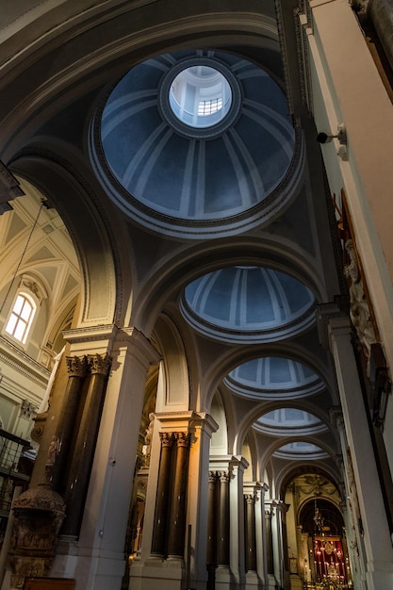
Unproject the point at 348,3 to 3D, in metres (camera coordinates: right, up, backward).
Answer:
(1.02, 1.96, -2.79)

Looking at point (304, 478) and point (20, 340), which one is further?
point (304, 478)

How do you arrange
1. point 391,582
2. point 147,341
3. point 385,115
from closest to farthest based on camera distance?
point 385,115 → point 391,582 → point 147,341

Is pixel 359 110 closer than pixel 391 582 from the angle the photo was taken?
Yes

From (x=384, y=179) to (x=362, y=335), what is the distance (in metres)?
1.00

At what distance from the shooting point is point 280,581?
19.1m

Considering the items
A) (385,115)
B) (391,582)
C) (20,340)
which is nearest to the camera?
(385,115)

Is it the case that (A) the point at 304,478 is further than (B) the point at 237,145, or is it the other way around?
(A) the point at 304,478

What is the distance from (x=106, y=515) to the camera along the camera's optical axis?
670 cm

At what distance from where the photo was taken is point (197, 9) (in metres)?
5.03

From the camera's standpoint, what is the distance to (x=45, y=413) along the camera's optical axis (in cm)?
786

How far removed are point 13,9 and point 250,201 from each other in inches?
229

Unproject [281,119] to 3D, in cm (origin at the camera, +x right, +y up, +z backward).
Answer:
(181, 376, -885)

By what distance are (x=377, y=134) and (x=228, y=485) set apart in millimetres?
13885

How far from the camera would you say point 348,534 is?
14.1 metres

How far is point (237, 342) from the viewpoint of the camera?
12695mm

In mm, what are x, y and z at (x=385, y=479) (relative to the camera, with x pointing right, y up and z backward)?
(2264, -2202, -4949)

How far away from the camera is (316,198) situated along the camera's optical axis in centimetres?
753

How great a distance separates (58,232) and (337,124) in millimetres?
9962

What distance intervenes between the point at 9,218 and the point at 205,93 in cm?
606

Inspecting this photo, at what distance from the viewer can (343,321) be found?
6.64m

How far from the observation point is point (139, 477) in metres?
14.6

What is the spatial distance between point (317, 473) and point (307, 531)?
6.31 m
